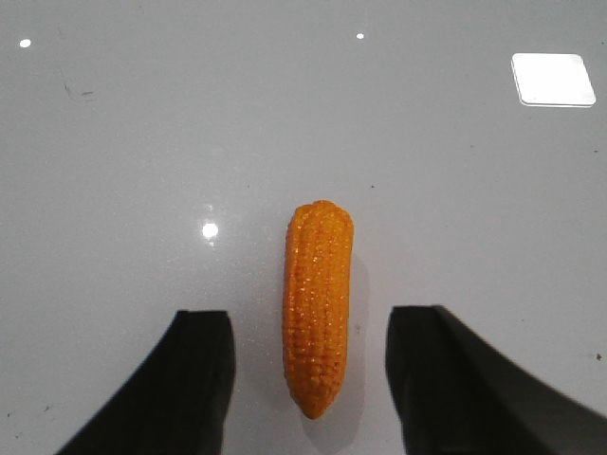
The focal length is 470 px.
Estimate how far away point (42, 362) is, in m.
0.300
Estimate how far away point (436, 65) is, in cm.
44.2
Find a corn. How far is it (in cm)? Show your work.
Position in the image: (317, 305)
Edges: (309, 418), (322, 200)
Apparent size = √((322 - 309)² + (418 - 200)²) = 218 px
Physical size ≈ 13.4 cm
Distance = focal length × physical size / apparent size = 470 × 13.4 / 218 = 28.9 cm
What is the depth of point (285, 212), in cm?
35.7
